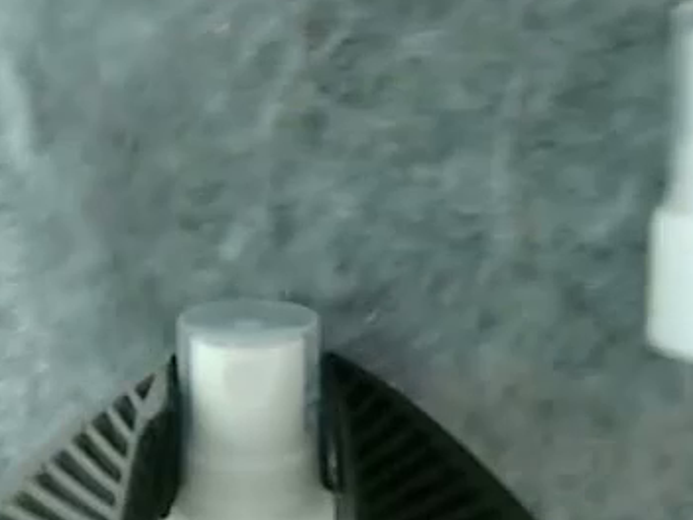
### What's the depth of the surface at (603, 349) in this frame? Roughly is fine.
Around 0.14 m.

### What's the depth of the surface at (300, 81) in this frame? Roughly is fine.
Around 0.12 m.

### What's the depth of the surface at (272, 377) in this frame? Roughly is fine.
Around 0.12 m.

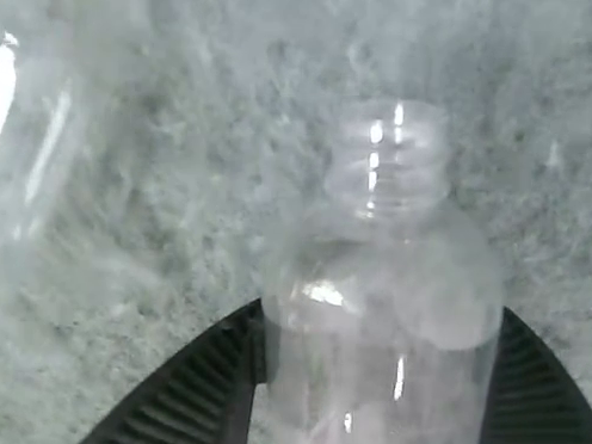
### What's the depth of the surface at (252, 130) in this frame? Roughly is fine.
Around 0.12 m.

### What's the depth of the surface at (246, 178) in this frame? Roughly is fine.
Around 0.12 m.

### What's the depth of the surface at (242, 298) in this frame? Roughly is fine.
Around 0.13 m.

